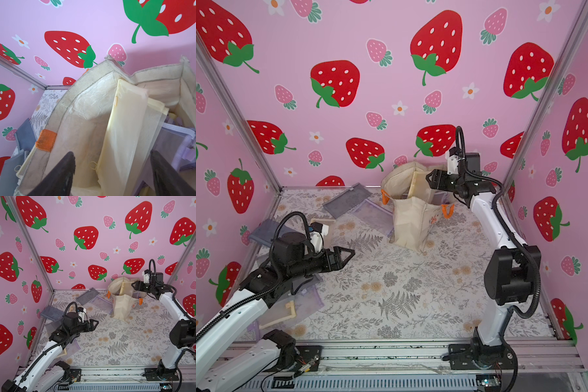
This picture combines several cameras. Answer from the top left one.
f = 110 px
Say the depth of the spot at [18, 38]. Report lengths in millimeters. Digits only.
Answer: 469
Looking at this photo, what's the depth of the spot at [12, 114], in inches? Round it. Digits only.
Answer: 29
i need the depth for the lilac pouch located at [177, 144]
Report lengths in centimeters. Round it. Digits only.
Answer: 19
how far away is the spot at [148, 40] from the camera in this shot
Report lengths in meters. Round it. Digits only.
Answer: 0.27
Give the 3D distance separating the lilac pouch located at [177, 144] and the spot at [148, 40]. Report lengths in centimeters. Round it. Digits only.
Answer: 23
